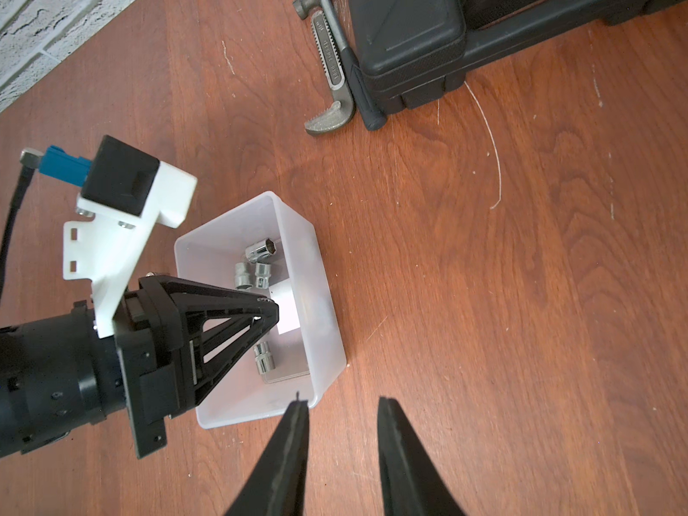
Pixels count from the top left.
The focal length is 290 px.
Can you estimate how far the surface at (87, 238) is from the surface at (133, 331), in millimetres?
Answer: 49 mm.
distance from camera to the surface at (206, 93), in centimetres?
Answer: 35.1 cm.
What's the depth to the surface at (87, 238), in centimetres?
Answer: 14.3 cm.
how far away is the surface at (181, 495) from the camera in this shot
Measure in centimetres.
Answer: 31.6 cm.
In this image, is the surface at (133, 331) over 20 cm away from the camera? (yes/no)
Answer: No.
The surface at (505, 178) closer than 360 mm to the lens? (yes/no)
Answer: Yes.
